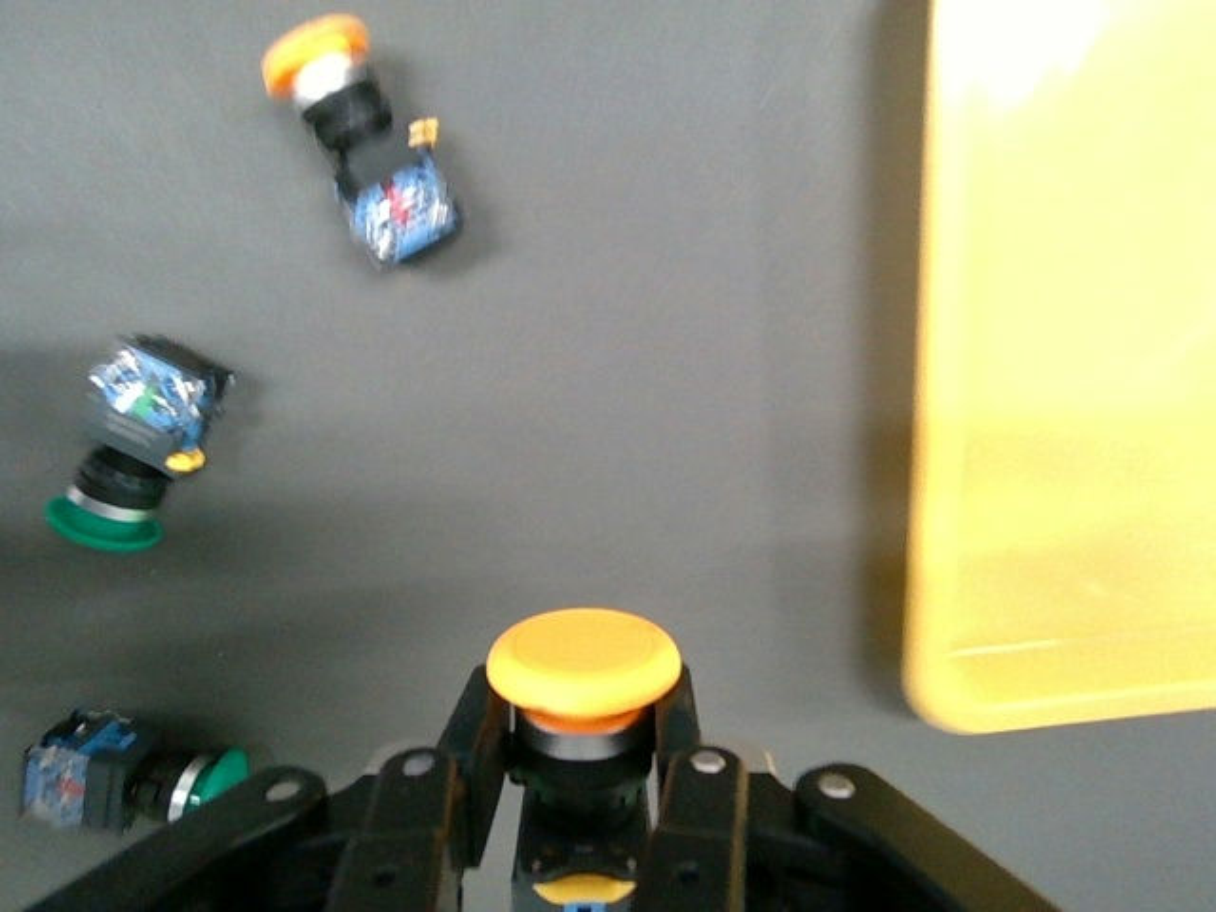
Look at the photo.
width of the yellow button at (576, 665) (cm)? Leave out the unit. 3.7
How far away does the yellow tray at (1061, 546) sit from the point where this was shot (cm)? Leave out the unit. 33.8
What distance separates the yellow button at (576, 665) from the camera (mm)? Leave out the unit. 143
